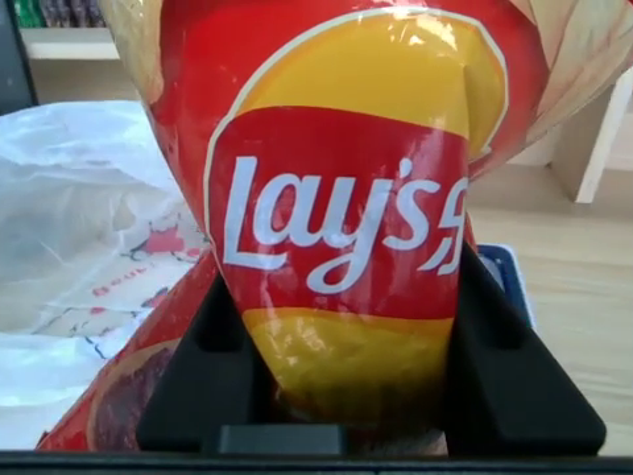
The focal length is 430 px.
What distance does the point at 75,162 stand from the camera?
1.366 ft

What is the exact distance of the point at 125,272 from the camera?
0.430m

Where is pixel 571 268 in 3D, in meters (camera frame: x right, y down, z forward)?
(0.246, 0.030, 0.419)

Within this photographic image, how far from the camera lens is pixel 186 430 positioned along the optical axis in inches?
2.56

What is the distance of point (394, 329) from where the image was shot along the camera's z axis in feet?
0.241

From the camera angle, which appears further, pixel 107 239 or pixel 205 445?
pixel 107 239

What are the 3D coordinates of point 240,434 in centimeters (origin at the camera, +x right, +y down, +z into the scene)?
(-1.1, 2.8, 6.2)

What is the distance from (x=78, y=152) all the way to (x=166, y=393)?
0.411 metres

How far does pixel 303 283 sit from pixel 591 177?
54.1 centimetres

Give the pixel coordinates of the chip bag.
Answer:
[348, 198]

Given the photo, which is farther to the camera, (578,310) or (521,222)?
(521,222)

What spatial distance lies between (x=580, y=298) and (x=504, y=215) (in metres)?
0.142

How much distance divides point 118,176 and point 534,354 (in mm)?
460

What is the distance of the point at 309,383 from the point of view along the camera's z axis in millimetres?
76

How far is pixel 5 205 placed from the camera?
0.419m

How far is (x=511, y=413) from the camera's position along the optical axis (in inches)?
2.61

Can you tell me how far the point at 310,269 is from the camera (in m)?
0.070

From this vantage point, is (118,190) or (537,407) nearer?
(537,407)
